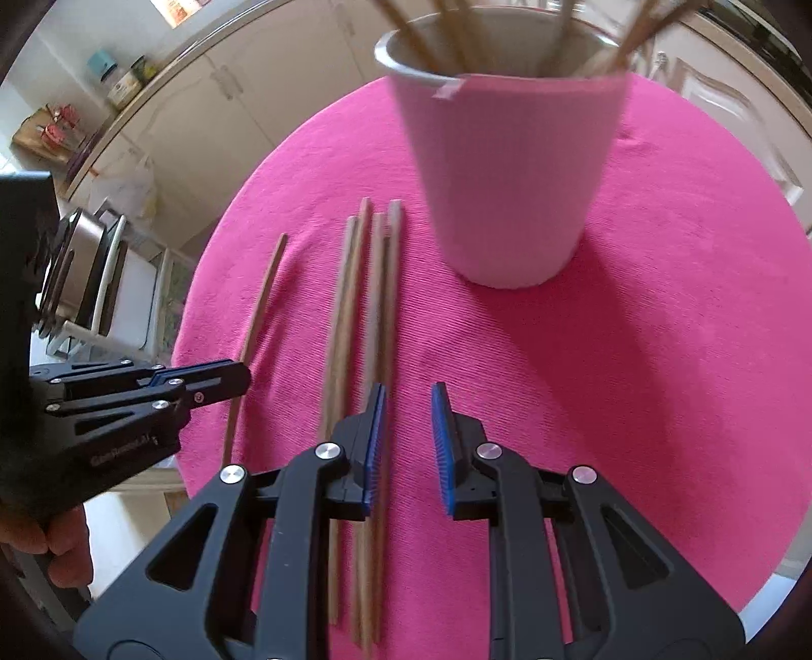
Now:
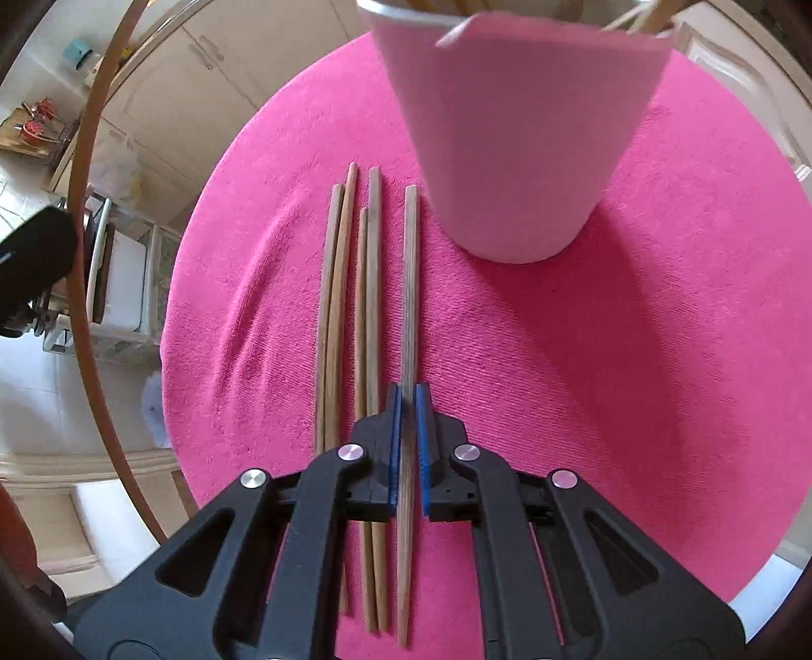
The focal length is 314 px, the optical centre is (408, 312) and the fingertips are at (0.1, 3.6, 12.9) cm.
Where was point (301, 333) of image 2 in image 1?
[311, 348]
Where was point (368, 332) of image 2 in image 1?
[374, 348]
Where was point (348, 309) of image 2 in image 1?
[357, 327]
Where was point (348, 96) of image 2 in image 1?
[363, 136]
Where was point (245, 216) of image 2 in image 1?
[263, 240]
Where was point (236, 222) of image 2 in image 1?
[254, 245]
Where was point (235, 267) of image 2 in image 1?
[251, 286]
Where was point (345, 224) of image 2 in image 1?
[358, 251]
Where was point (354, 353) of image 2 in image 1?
[361, 366]
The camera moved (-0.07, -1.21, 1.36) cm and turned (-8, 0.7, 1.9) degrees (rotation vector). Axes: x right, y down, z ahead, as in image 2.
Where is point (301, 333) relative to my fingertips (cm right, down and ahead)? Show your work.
In image 1: (311, 348)
Lens distortion: small
Corrected for the turn = (311, 348) rotated by (8, -0.7, -1.9) degrees = (308, 307)
Parallax in y = 307 - 333 = -26 px
Pixels from centre = 307 - 312 = -5 px
Depth = (focal length × move down - pixels from centre × move ahead) / parallax = (314 × (-1.21) - (-5) × 1.36) / (-26) = (-379.94 - (-6.8)) / (-26) = -373.14 / (-26) = 14.4 cm
Right of the camera ≈ -5.1 cm
Down from the camera ≈ 1.0 cm
From the fingertips = (right, down, depth) - fingertips = (-5.1, 1.0, 14.4) - (0.1, 3.6, 12.9) = (-5.2, -2.6, 1.5) cm
Would closing now pinch that exact spot? no
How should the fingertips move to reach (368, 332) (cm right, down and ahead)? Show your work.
In image 1: (374, 348)
Lens distortion: small
Corrected for the turn = (374, 348) rotated by (8, -0.7, -1.9) degrees = (371, 305)
Parallax in y = 305 - 332 = -27 px
Pixels from centre = 305 - 312 = -7 px
Depth = (focal length × move down - pixels from centre × move ahead) / parallax = (314 × (-1.21) - (-7) × 1.36) / (-27) = (-379.94 - (-9.52)) / (-27) = -370.42 / (-27) = 13.7 cm
Right of the camera = (x - centre x) × depth / focal length = (368 - 408) × 13.7 / 314 = -1.7 cm
Down from the camera = (y - centre y) × depth / focal length = (332 - 312) × 13.7 / 314 = 0.9 cm
From the fingertips = (right, down, depth) - fingertips = (-1.7, 0.9, 13.7) - (0.1, 3.6, 12.9) = (-1.8, -2.7, 0.8) cm
Would closing now pinch that exact spot? no
